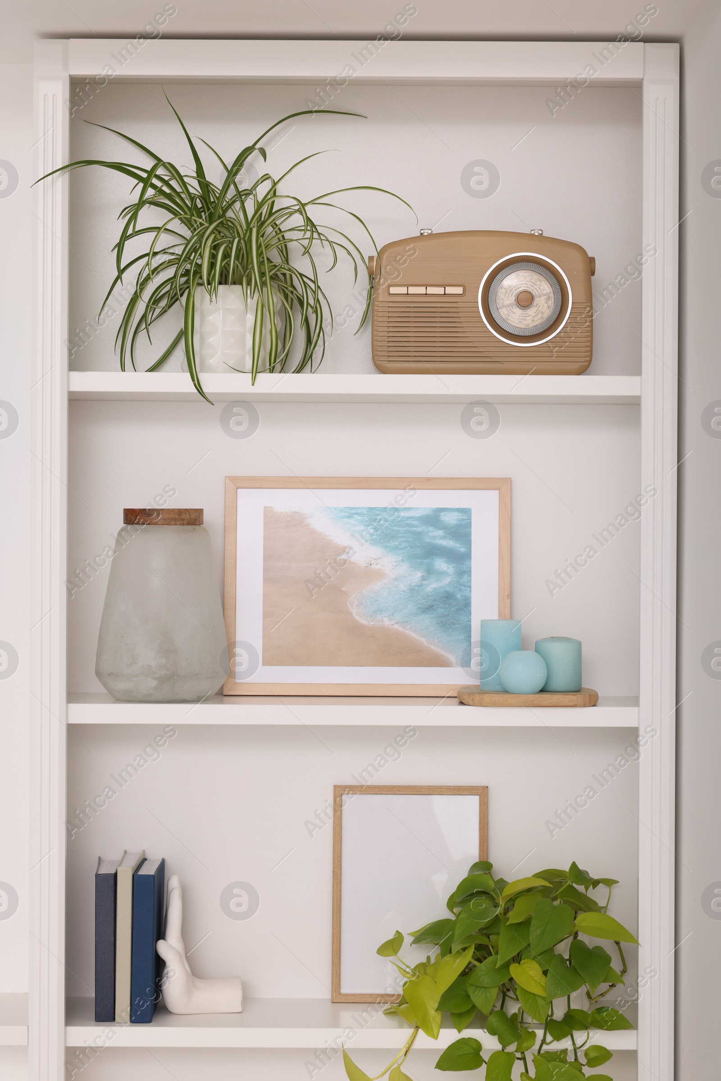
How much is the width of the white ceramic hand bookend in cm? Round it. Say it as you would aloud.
Eleven centimetres

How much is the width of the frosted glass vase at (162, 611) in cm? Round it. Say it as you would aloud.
Sixteen centimetres

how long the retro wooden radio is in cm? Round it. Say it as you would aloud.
Thirty centimetres

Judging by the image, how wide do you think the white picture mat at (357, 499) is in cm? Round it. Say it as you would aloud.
Thirty-eight centimetres

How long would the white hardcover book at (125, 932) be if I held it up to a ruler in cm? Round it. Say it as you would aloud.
Twenty-three centimetres

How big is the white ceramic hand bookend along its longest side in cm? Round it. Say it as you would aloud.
Nineteen centimetres

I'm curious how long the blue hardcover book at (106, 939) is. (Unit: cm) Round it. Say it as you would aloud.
Twenty-two centimetres

